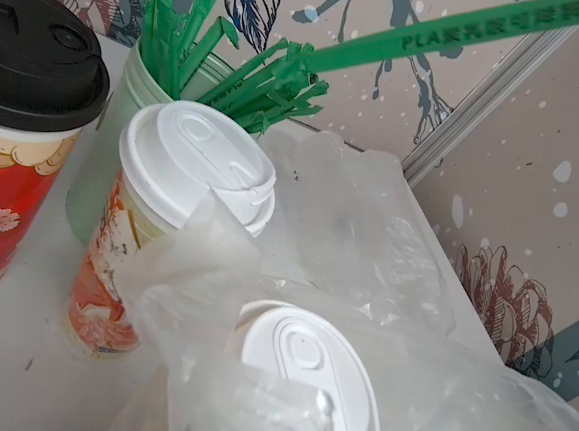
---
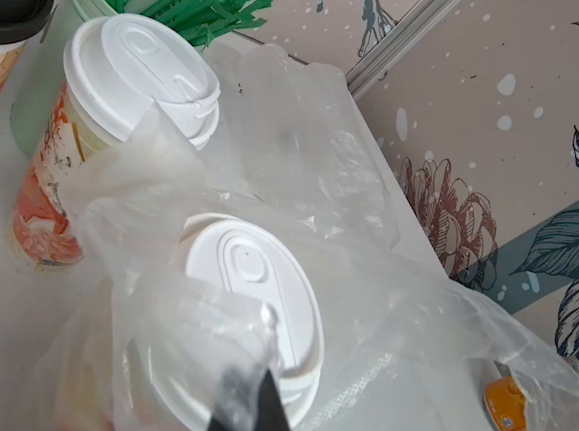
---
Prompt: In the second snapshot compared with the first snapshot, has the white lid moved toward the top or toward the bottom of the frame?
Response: Toward the top

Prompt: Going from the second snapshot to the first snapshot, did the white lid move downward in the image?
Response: Yes

